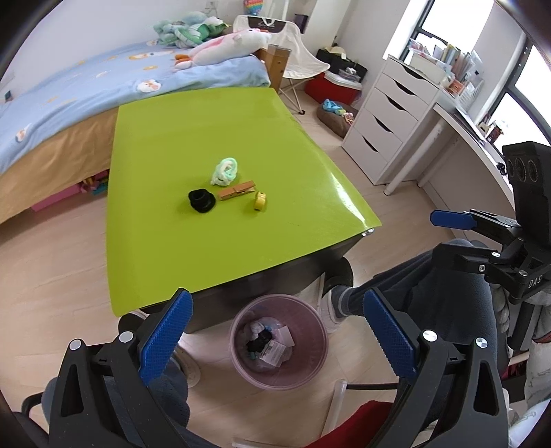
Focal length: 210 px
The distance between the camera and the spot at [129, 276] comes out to 22 cm.
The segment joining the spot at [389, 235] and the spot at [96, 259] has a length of 126 cm.
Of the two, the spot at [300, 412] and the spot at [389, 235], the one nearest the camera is the spot at [300, 412].
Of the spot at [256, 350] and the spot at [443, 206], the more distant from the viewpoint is the spot at [443, 206].
